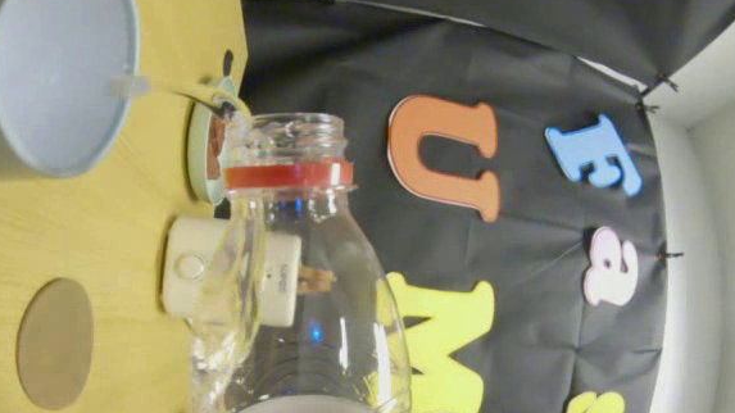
depth of the surface at (225,303) = 9.1cm
depth of the surface at (259,204) = 9.6cm
depth of the surface at (276,19) = 97.7cm
